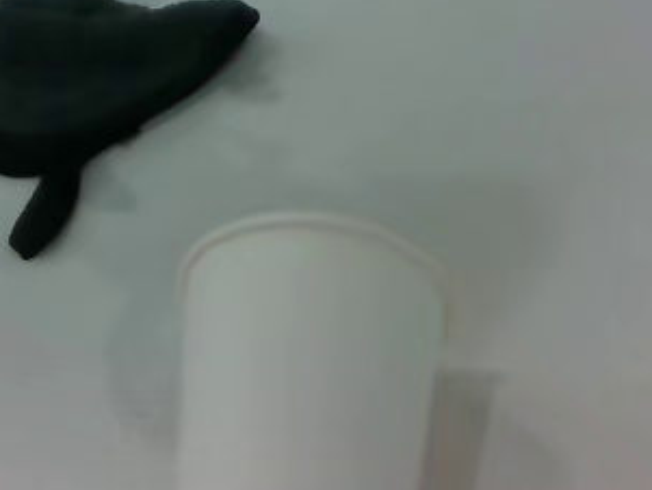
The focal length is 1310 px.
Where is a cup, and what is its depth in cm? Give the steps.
Position in the image: (304, 426)
Opposite edges: (181, 421), (428, 428)
Size in pixels = sqrt((428 - 181)^2 + (428 - 421)^2) = 247 px
Actual size: about 6.1 cm
Depth = focal length * actual size / size in pixels = 1310 * 6.1 / 247 = 32.4 cm
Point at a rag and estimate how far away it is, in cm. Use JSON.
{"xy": [48, 76], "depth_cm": 49.3}
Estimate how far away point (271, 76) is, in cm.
48.6
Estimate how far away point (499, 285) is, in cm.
39.9
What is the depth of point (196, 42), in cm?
48.9
